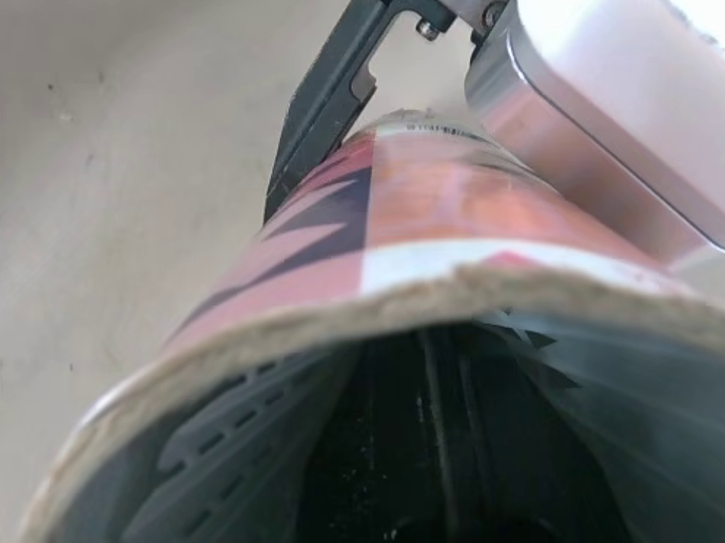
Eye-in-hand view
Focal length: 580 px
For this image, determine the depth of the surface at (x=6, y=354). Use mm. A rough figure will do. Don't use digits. one hundred fifty-two millimetres
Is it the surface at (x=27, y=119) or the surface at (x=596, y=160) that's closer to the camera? the surface at (x=596, y=160)
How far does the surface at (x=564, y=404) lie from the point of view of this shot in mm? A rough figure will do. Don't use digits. sixty-seven millimetres
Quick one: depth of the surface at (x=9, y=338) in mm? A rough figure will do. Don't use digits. one hundred fifty-two millimetres
